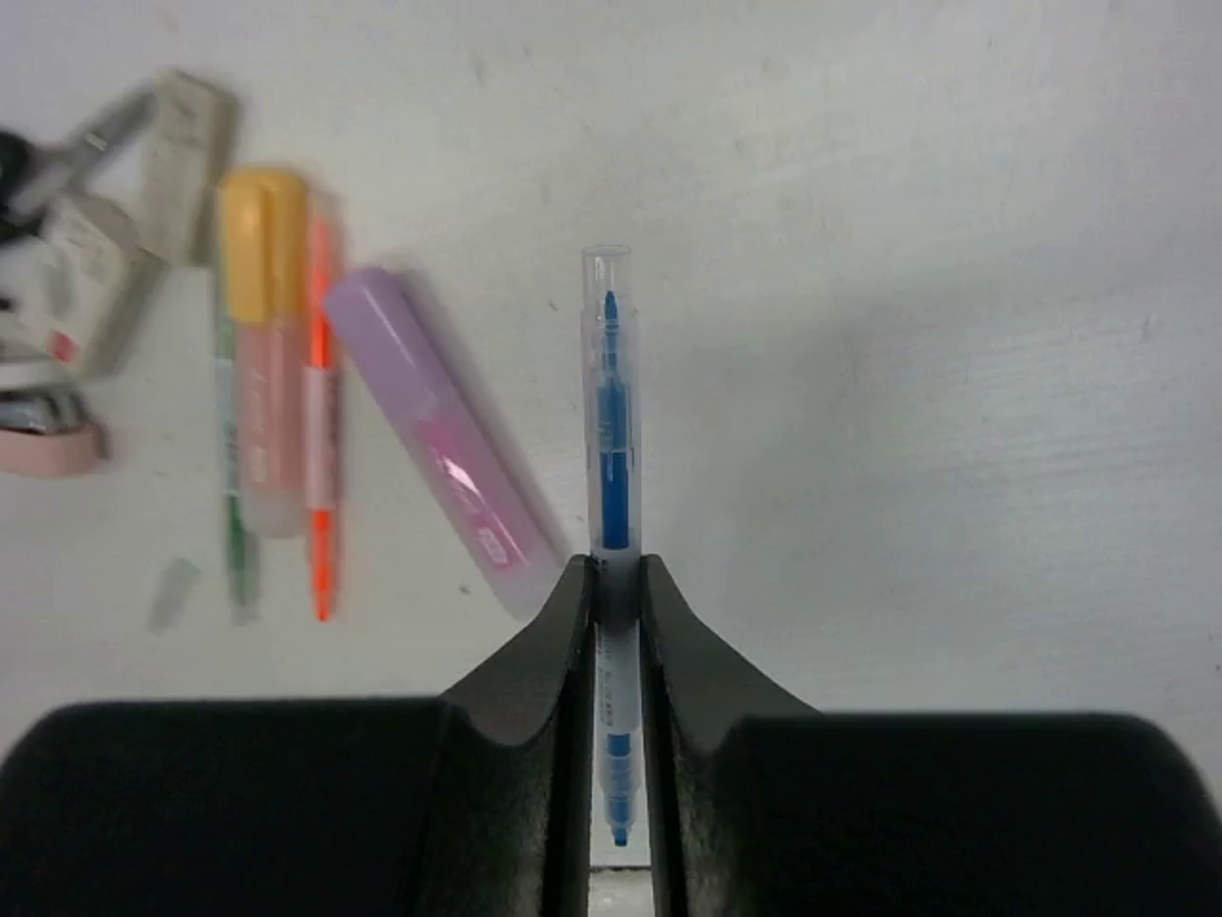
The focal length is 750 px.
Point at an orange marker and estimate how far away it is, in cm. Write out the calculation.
Location: (319, 363)
Edge pixels: (320, 216), (320, 619)
Apparent span = 619 - 216 = 403 px
Real span: about 13.8 cm
Depth = focal length * real span / apparent span = 750 * 13.8 / 403 = 25.7 cm
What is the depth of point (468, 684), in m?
0.087
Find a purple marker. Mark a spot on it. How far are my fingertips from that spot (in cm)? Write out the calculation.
Where the fingertips would meet: at (619, 560), depth: about 14.9 cm
Purple marker: at (371, 316), depth: about 21.8 cm
Ahead = object depth - fingertip depth = 21.8 - 14.9 = 6.9 cm
Right of the fingertips: about -7.3 cm
Down from the fingertips: about -6.3 cm
Total distance = sqrt(ahead^2 + right^2 + down^2) = sqrt(6.9^2 + (-7.3)^2 + (-6.3)^2) = 11.9 cm
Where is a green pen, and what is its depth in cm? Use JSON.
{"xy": [239, 545], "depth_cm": 27.2}
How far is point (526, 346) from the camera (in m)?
0.227
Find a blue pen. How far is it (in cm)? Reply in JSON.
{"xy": [608, 316], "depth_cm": 11.9}
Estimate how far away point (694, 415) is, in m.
0.220
